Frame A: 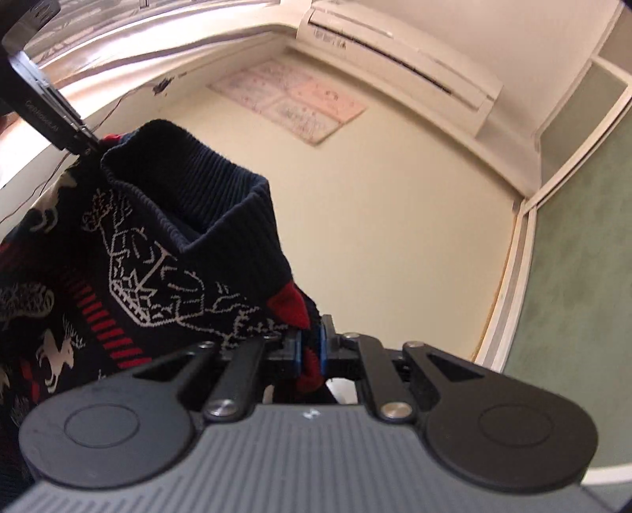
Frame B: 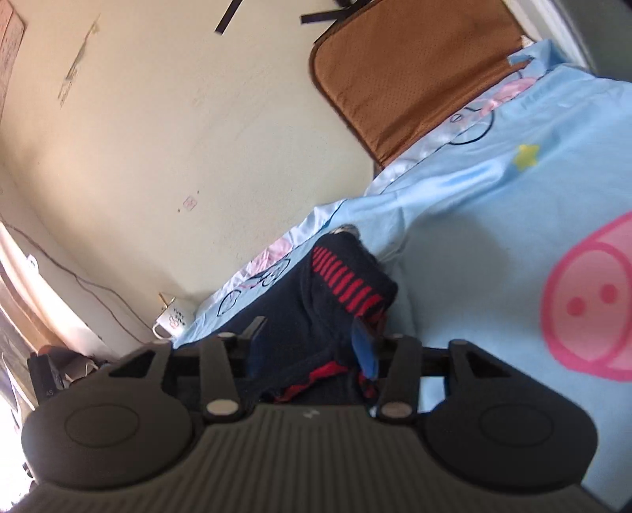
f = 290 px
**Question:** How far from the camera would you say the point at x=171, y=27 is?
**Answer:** 42.7 centimeters

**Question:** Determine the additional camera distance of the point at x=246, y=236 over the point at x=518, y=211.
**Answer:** 49.2 centimeters

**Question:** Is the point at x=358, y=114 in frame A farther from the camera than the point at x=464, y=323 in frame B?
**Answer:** yep

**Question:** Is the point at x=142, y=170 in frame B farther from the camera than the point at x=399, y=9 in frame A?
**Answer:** nope

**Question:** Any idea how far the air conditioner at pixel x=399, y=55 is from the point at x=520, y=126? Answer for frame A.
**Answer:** 99.4 centimeters

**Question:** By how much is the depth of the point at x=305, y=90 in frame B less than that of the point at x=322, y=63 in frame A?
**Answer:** 83.7 centimeters

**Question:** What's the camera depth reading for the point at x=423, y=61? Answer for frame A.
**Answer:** 102.1 centimeters

